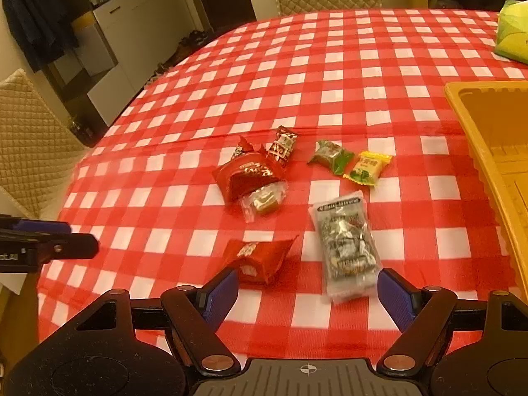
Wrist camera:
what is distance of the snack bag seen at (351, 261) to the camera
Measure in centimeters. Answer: Estimated at 21.7 cm.
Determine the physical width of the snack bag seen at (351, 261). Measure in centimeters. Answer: I'd estimate 3.9 cm.
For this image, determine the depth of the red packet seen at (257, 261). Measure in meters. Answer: 0.221 m.
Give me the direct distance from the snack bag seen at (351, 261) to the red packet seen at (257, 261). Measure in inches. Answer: Best guess: 2.7 in.
